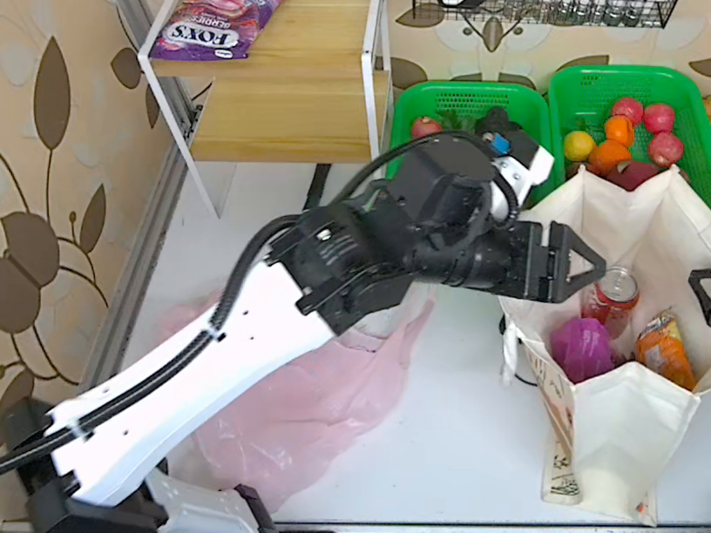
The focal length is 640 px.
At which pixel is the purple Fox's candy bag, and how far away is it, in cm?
(214, 20), 85.1 cm
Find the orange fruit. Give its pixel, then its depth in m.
(619, 129), 1.138 m
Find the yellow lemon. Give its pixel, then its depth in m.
(579, 145), 1.125 m
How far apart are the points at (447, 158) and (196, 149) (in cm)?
64.2
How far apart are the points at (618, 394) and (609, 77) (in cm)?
67.1
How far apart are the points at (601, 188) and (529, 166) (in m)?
0.225
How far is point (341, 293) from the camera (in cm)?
43.1
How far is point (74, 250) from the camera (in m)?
0.933
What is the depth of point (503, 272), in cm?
54.3
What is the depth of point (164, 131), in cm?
90.3
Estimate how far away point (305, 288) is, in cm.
43.4
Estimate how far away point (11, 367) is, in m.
0.800
